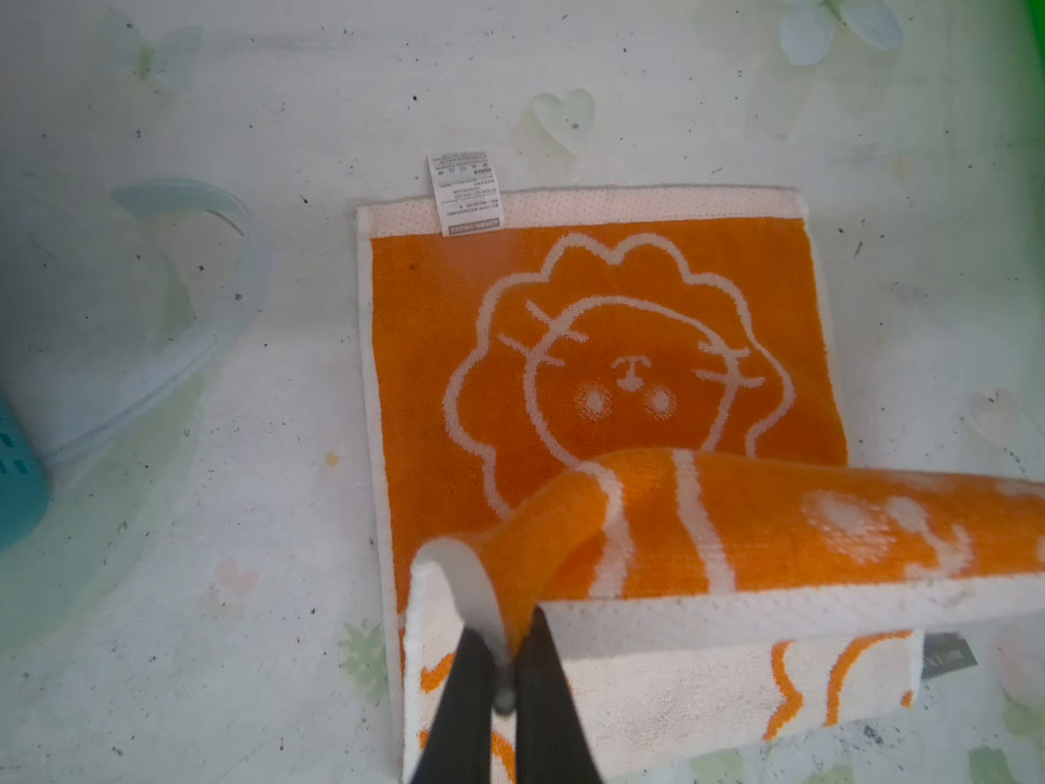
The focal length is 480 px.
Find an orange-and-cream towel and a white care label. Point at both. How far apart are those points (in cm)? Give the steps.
Orange-and-cream towel: at (578, 370), depth ≈ 23.8 cm
White care label: at (463, 175), depth ≈ 23.4 cm
Offset across the image ≈ 10.4 cm
Depth offset = 23.8 - 23.4 = 0.4 cm
Distance = √(offset across the image² + depth offset²) = √(10.4² + 0.4²) = 10.4 cm
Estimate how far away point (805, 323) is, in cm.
26.5
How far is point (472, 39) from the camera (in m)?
0.246
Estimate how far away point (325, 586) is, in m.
0.210
